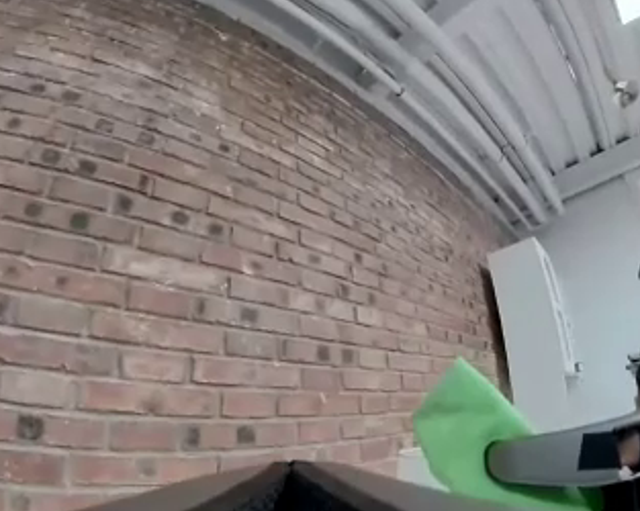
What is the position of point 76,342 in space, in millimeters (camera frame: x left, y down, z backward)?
(380, 123, -384)

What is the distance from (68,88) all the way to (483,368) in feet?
5.644

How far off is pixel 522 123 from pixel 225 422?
2659 mm

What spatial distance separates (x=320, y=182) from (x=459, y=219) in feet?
3.521

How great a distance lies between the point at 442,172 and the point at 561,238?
153.1 cm

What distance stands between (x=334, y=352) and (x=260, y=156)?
1.819 feet

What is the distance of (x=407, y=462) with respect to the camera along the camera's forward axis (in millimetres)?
393

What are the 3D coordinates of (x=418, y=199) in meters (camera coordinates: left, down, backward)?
(-0.446, -0.263, -1.407)

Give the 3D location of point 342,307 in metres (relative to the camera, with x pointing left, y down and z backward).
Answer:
(-0.060, 0.136, -0.800)

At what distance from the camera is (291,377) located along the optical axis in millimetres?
615

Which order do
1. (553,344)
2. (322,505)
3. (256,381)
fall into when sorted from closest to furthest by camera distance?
(322,505), (256,381), (553,344)

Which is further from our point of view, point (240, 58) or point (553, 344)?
point (553, 344)

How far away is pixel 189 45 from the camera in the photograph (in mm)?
844

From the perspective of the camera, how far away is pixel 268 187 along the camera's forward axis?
2.629 ft

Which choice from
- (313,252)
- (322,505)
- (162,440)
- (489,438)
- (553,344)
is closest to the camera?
(322,505)

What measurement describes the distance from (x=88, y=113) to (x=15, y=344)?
0.498m

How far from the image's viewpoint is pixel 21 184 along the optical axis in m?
0.412

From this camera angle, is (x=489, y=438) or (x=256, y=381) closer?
(x=489, y=438)

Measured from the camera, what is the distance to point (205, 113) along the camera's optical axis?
766 millimetres

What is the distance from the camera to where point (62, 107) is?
1.684 feet

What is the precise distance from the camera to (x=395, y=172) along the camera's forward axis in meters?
1.358

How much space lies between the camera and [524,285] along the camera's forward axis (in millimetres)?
1395
